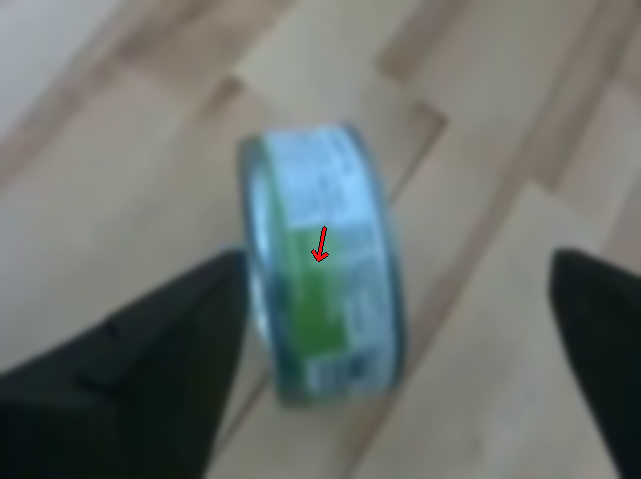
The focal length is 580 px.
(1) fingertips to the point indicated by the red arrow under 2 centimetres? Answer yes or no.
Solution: no
